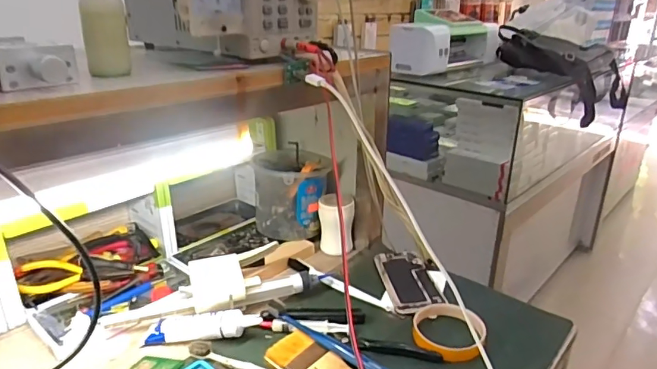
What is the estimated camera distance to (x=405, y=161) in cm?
139.0

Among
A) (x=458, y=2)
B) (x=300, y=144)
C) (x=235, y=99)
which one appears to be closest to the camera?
(x=235, y=99)

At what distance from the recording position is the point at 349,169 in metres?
0.724

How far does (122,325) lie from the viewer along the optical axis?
559mm

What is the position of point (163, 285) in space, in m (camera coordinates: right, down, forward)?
(-0.222, 0.136, 0.653)

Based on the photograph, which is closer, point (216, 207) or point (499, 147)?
point (216, 207)

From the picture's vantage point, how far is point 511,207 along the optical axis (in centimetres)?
123.4

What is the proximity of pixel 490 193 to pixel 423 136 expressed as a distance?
0.852ft

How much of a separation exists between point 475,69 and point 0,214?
1.420 metres

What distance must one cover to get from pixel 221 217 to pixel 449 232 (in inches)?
24.79

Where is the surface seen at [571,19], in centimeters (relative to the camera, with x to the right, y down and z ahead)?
(86.7, -58.9, 165.8)

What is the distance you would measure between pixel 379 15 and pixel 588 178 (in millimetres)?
1199

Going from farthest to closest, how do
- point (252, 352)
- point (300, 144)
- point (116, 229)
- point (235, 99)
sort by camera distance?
1. point (300, 144)
2. point (116, 229)
3. point (252, 352)
4. point (235, 99)

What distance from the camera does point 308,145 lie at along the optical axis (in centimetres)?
79.9

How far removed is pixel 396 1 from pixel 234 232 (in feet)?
5.717

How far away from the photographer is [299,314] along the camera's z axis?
579 millimetres

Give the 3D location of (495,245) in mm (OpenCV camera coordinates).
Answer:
(441, 162, 1241)

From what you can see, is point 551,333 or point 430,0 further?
point 430,0

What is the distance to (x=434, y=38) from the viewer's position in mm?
1318

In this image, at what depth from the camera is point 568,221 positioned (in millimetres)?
2188

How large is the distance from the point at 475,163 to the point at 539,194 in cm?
29.3

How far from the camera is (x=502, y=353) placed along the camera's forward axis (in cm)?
53.0

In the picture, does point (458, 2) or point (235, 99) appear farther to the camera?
point (458, 2)
